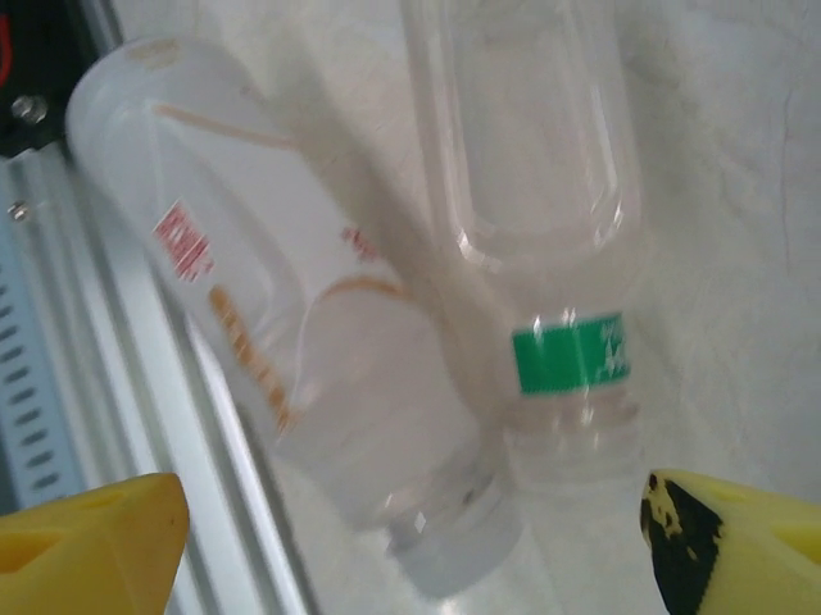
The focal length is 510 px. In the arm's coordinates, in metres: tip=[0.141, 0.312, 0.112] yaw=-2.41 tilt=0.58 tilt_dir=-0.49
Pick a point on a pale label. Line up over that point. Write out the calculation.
Pale label: pixel (276, 346)
Going straight down, the gripper lands at: (453, 447)
Gap right in the image ≈ -0.046 m
Gap up in the image ≈ 0.029 m
Image right, in the arm's axes = (cos(yaw), sin(yaw)) = (cos(-2.41), sin(-2.41)) = (-0.744, -0.668)
Image up, in the arm's axes = (-sin(yaw), cos(yaw)) = (0.668, -0.744)
Move = gap right × image right + gap up × image up = -0.046 × (-0.744, -0.668) + 0.029 × (0.668, -0.744) = (0.054, 0.009) m
Target = tip + move = (0.141, 0.312) + (0.054, 0.009) = (0.195, 0.321) m
Distance to move = √(0.054² + 0.009²) = 0.055 m
Lined up already (within 0.02 m)? 0.055 ≥ 0.02, so no
